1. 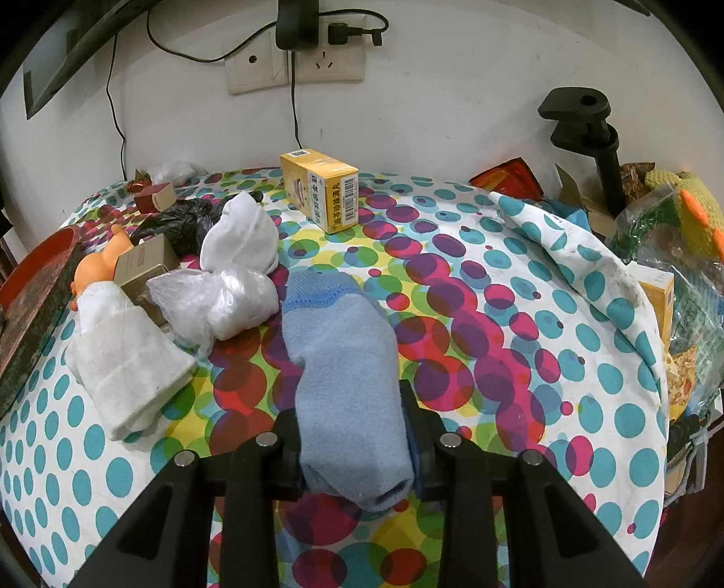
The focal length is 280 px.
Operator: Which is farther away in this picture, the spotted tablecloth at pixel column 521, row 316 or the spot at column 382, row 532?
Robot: I'd go with the spotted tablecloth at pixel column 521, row 316.
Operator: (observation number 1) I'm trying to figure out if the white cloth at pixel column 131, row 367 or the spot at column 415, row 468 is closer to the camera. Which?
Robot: the spot at column 415, row 468
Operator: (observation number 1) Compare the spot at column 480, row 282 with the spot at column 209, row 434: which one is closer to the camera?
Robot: The spot at column 209, row 434.
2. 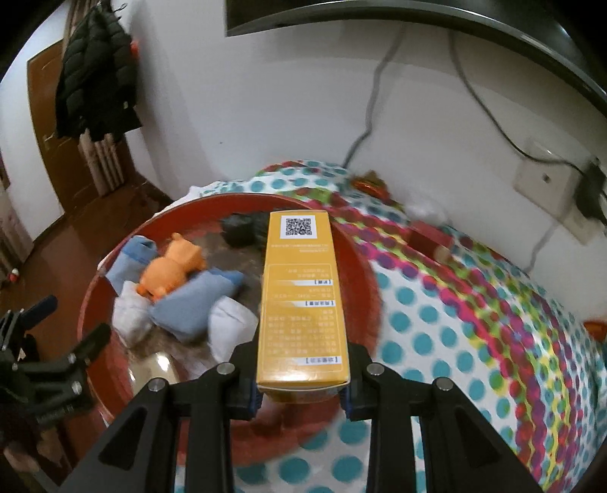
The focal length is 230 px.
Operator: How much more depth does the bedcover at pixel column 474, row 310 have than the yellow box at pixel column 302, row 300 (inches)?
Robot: 5.2 in.
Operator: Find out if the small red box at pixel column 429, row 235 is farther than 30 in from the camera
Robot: Nope
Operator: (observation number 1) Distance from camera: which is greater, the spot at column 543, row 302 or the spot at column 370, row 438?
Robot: That would be the spot at column 543, row 302.
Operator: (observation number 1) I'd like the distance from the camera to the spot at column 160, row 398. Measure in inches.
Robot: Around 4.3 in.
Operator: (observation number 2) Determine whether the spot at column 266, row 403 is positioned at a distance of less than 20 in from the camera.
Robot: Yep
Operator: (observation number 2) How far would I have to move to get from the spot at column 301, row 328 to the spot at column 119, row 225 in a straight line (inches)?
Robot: 79.7 in or so.
